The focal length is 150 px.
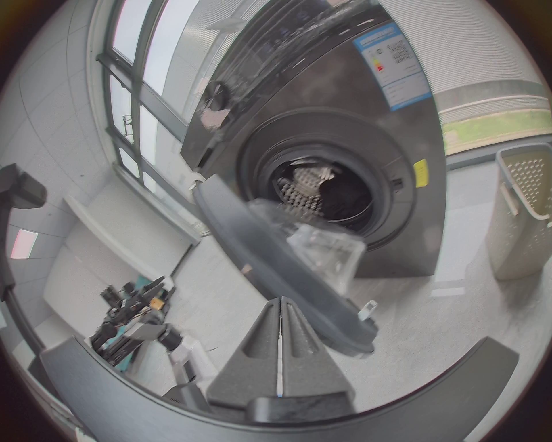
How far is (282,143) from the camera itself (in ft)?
0.877

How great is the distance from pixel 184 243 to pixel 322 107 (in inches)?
150.33

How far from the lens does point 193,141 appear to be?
334mm

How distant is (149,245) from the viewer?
264.2 cm

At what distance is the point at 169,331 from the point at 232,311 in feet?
2.452

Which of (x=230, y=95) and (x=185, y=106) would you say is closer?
(x=230, y=95)

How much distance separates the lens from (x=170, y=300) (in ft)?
7.244

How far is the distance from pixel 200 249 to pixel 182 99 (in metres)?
2.625

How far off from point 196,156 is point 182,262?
353.4 cm

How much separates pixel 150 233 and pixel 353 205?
381.7cm

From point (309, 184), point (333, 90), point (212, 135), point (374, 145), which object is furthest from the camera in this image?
point (309, 184)

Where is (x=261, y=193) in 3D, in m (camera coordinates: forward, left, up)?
(0.412, 0.042, 0.076)

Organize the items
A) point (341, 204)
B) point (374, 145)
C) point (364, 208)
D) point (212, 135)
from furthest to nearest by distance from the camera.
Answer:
point (341, 204) > point (364, 208) > point (212, 135) > point (374, 145)

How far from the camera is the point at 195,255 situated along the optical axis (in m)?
2.804

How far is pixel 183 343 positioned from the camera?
0.344m

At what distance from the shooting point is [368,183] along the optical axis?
0.259 m

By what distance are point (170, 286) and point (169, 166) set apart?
2.078m

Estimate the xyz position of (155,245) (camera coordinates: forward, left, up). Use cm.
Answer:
(274.1, 268.2, -55.9)

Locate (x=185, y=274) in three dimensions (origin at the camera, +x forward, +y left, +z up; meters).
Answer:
(2.501, 1.731, -1.021)

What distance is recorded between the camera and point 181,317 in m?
1.497

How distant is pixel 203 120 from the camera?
270mm

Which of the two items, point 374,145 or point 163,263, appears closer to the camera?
point 374,145

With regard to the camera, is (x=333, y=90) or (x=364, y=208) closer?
(x=333, y=90)
